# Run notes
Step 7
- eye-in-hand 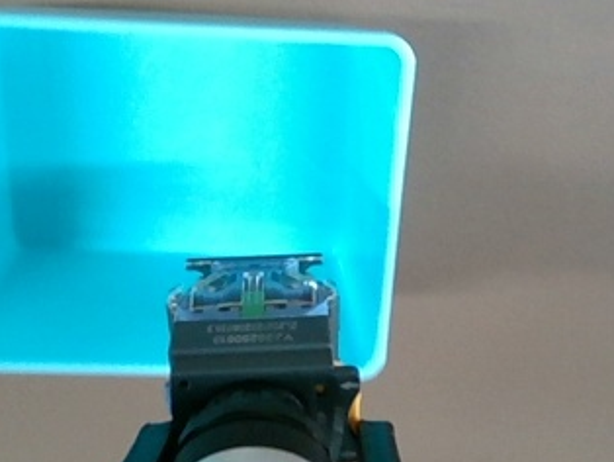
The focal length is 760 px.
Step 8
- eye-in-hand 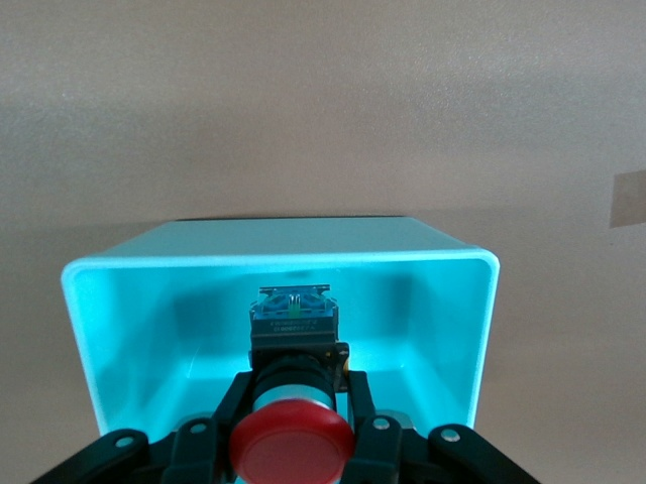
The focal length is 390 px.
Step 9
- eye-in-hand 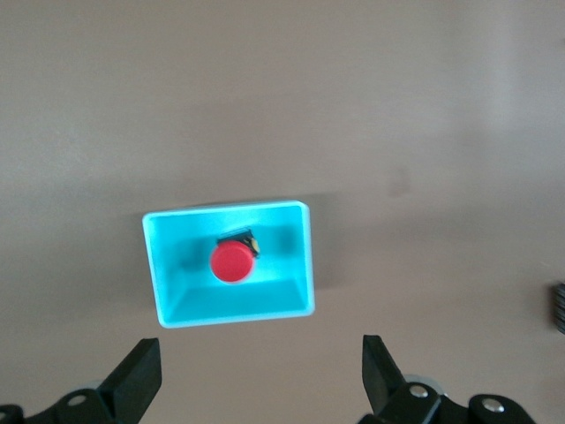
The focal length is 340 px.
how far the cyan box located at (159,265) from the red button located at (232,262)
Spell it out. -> eight centimetres
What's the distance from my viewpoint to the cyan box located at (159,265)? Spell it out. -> thirty-three centimetres
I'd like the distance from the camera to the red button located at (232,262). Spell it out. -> thirty-one centimetres
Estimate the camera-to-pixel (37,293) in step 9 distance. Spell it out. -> thirty-eight centimetres
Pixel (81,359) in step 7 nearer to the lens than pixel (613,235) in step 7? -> yep
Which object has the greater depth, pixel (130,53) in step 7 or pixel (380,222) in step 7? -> pixel (130,53) in step 7
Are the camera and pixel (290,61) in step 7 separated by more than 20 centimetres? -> yep
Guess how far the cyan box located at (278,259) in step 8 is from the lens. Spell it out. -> fourteen centimetres
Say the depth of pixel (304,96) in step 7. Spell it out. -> twenty-eight centimetres
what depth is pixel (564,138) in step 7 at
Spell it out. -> twenty-nine centimetres
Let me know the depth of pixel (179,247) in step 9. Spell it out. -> thirty-eight centimetres
